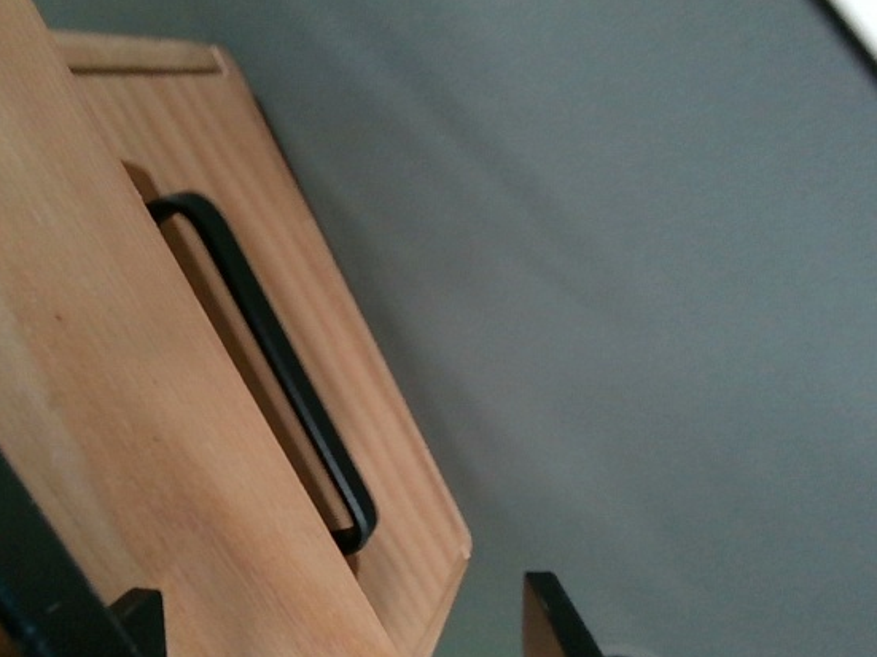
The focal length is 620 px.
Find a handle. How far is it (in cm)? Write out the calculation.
Pixel: (193, 206)
Endpoints: (175, 195), (368, 537)
Apparent span = sqrt((368 - 175)**2 + (537 - 195)**2) = 393 px
Physical span ~ 16.0 cm
Distance = focal length * physical span / apparent span = 620 * 16.0 / 393 = 25.2 cm
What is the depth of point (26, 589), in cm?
8.6
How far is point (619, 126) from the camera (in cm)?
28.6
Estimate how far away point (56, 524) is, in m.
0.135
